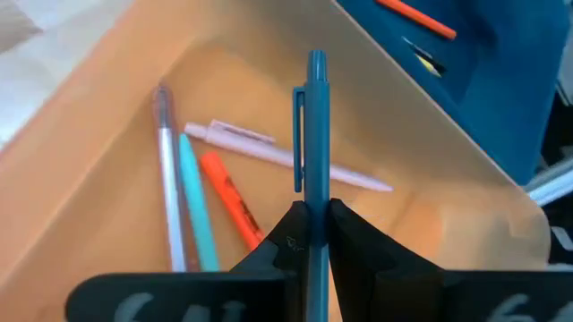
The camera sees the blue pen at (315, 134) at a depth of 10.2 centimetres.
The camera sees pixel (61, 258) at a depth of 12.2 centimetres.
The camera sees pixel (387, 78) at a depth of 15.4 centimetres.
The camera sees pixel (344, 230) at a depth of 7.9 centimetres.
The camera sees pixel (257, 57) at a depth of 17.3 centimetres.
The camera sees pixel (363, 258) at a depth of 6.4 centimetres.
